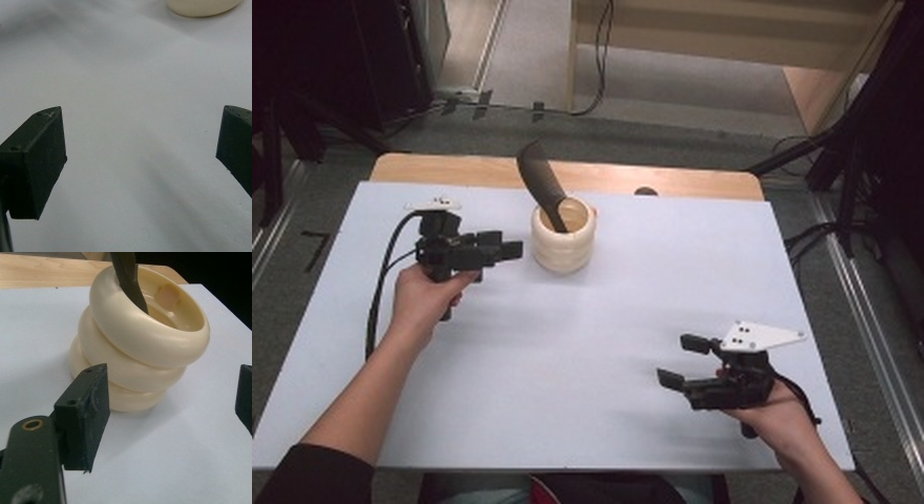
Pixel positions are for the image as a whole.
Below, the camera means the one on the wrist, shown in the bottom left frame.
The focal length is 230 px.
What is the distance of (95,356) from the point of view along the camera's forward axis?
178 mm

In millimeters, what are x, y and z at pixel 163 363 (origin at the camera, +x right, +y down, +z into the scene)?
(27, -10, 161)

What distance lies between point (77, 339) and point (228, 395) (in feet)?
0.715

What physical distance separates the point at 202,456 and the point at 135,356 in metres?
0.133

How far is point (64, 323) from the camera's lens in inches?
10.34

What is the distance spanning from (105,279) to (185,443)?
16.6cm

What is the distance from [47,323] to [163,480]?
0.194 metres

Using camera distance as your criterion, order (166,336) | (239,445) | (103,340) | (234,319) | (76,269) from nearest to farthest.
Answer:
(166,336), (103,340), (239,445), (76,269), (234,319)

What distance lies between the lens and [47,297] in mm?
280

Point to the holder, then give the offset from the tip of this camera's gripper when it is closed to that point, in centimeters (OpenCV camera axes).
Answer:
[137, 351], offset (-1.4, -2.0, 4.7)

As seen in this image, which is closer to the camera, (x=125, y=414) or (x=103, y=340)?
(x=103, y=340)

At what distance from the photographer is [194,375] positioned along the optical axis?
303 millimetres

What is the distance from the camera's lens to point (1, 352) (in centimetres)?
20.8

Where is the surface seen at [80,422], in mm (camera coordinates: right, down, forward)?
(-14, 14, 74)

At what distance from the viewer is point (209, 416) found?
264mm

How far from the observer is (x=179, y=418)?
24.2cm

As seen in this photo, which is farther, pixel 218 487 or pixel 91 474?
pixel 218 487

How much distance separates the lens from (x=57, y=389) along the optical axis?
0.207 metres
